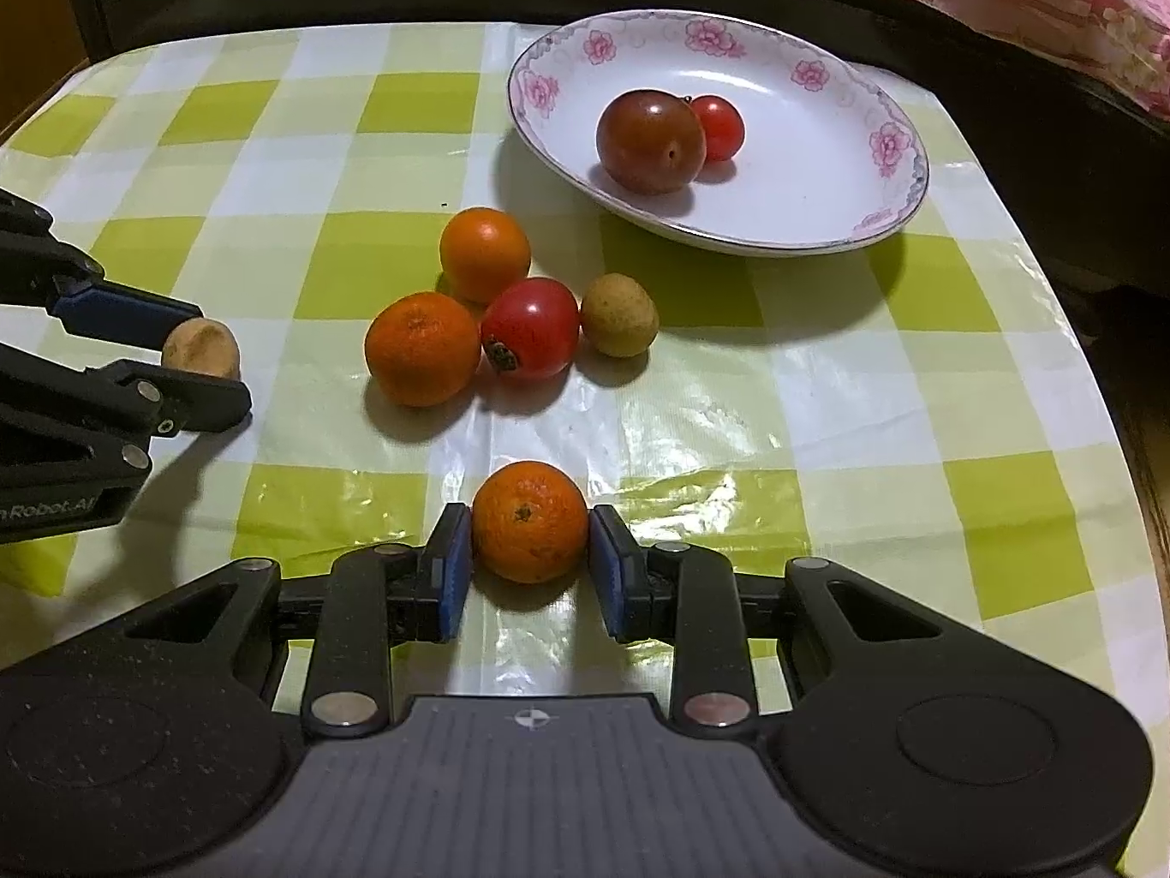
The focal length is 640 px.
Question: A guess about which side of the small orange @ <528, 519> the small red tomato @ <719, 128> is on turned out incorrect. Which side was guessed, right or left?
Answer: left

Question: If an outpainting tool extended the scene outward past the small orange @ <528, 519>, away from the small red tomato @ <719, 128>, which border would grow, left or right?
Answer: left

